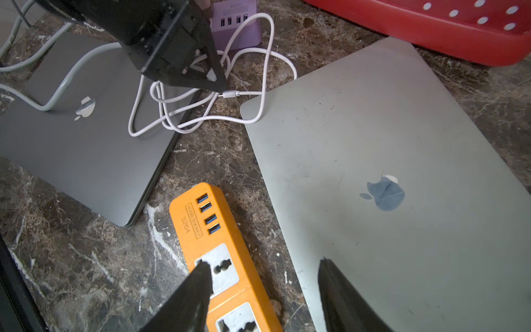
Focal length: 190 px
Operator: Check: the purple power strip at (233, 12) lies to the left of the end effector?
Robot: Yes.
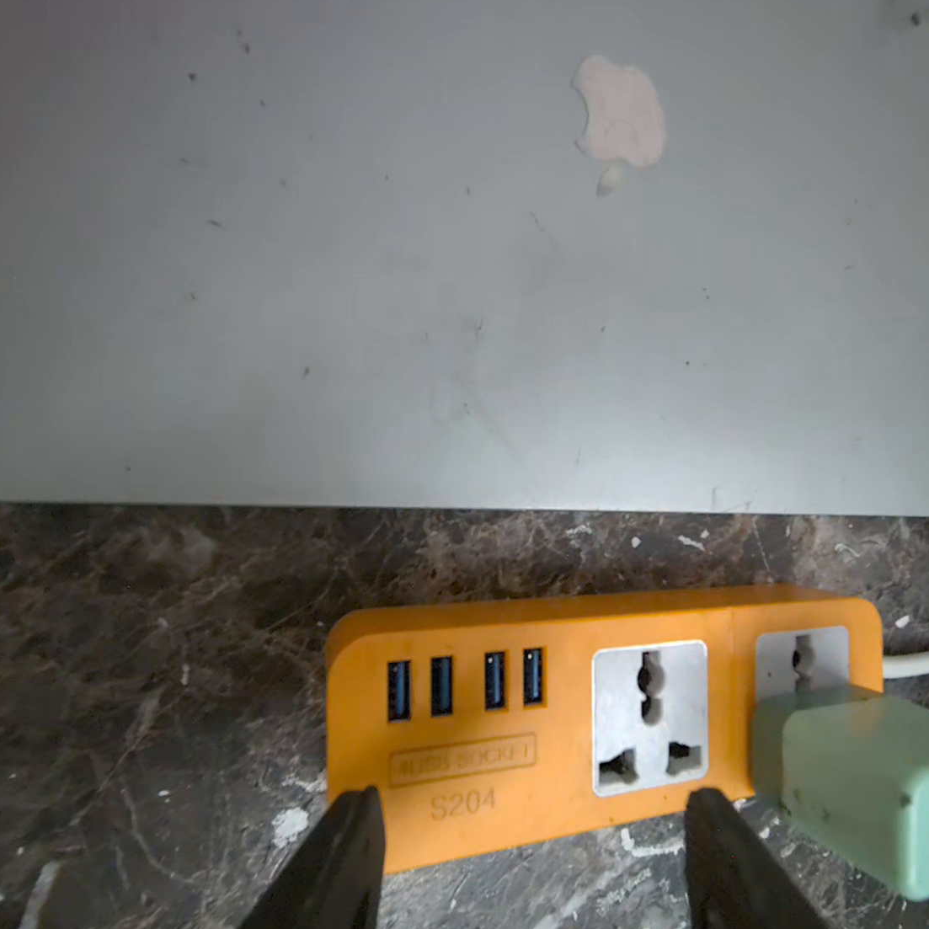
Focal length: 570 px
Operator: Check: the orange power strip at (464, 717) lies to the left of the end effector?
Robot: Yes.
